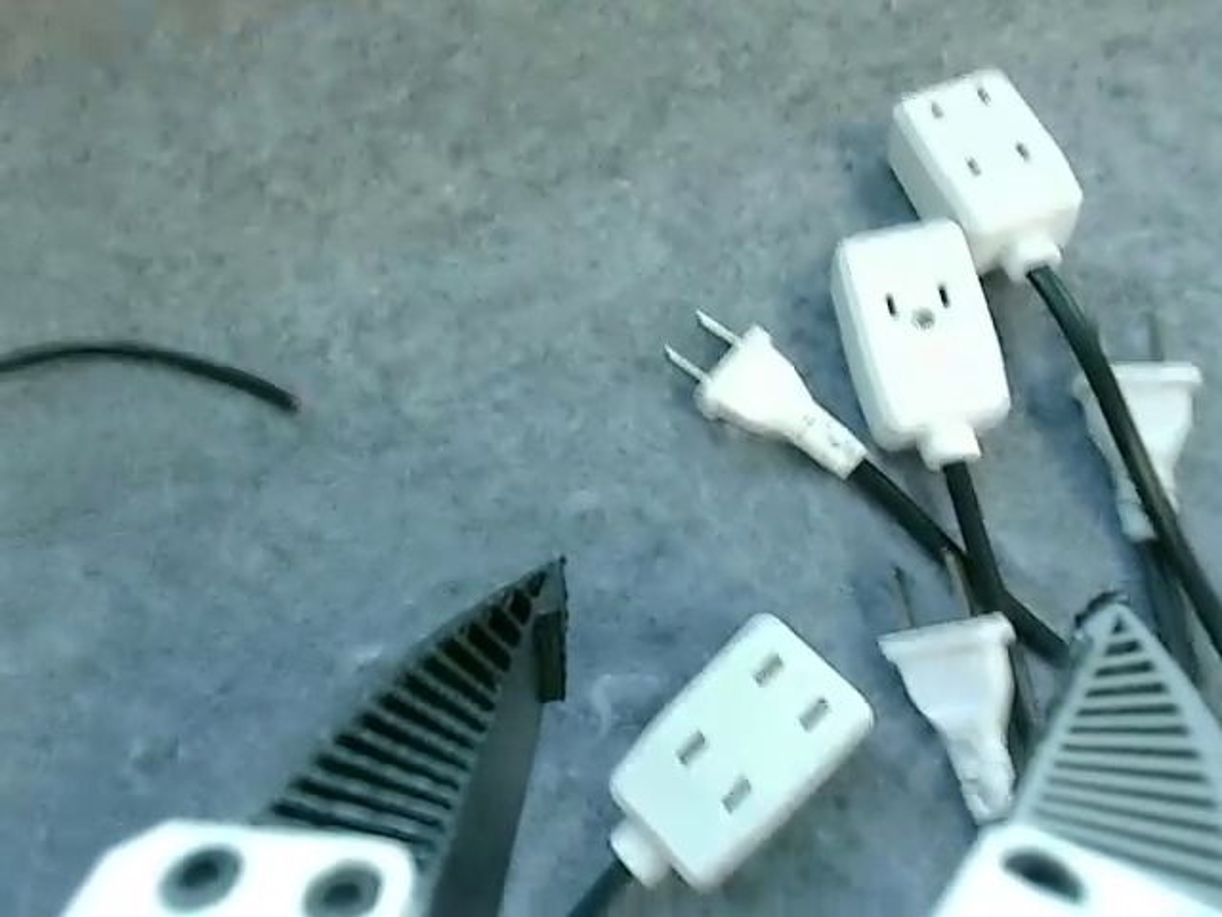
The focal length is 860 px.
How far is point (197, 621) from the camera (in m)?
0.211
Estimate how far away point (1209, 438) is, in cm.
19.5
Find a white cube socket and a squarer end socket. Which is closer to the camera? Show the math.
White cube socket: at (743, 767), depth ≈ 16.4 cm
Squarer end socket: at (986, 169), depth ≈ 20.5 cm
Compare the depths: 16.4 < 20.5
Closer: white cube socket
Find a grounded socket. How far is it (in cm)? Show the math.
Location: (919, 333)
Endpoints: (892, 227), (951, 462)
Span in the image = √((951 − 892)² + (462 − 227)²) = 242 px
Physical span ≈ 5.7 cm
Distance = focal length × physical span ÷ span in the image = 860 × 5.7 ÷ 242 = 20.3 cm
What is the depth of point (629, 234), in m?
0.233
